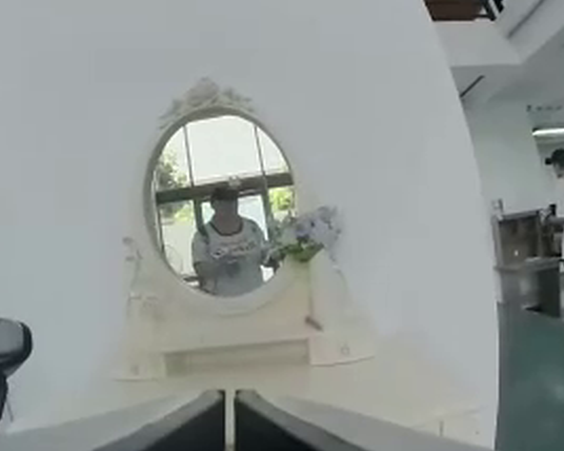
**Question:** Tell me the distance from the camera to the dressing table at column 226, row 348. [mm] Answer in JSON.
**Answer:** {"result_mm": 858}

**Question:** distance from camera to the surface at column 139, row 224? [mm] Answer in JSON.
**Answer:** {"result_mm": 894}

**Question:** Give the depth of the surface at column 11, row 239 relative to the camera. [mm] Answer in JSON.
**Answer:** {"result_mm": 972}

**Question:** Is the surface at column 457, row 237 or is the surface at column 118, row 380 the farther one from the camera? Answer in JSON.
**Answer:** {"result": "surface at column 457, row 237"}

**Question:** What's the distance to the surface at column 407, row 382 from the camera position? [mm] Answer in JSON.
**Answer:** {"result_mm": 883}

